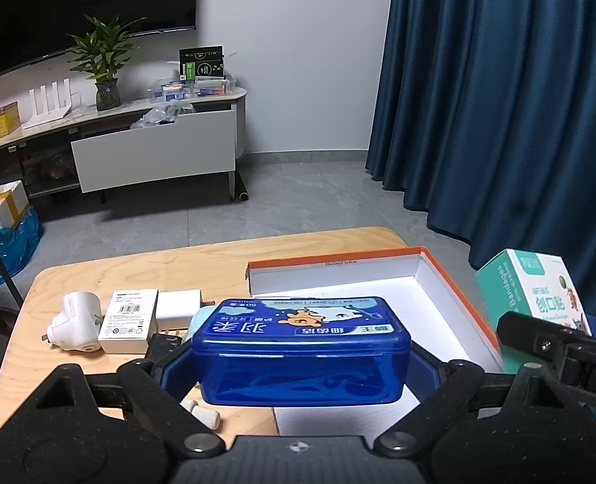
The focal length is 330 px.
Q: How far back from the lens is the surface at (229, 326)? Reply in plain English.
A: Maybe 12.6 centimeters.
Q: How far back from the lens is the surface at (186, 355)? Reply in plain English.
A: The surface at (186, 355) sits about 11.2 centimeters away.
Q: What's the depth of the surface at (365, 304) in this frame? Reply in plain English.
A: It's about 14.6 centimeters away.
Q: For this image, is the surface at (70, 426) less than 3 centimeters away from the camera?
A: no
